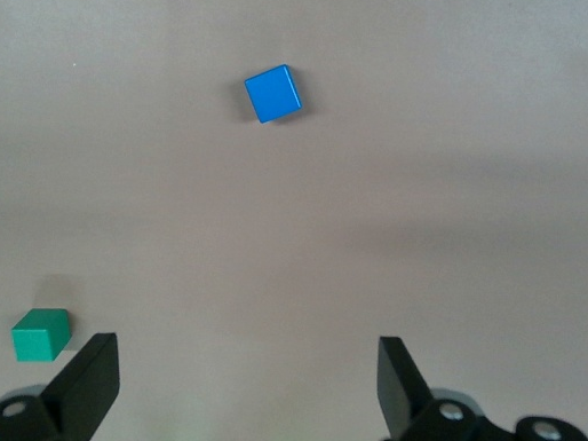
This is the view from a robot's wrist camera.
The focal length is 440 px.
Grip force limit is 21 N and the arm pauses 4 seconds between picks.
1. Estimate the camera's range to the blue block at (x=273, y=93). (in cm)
47.7
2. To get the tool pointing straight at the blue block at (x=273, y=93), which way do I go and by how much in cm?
right: 0.5 and up: 12.2
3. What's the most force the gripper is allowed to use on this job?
The grip force limit is 21 N.
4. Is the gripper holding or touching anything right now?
No, the gripper isn't holding or touching anything.
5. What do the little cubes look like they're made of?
Smooth plastic, by the look of it
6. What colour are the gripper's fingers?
Black
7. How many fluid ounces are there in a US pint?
16 fluid ounces
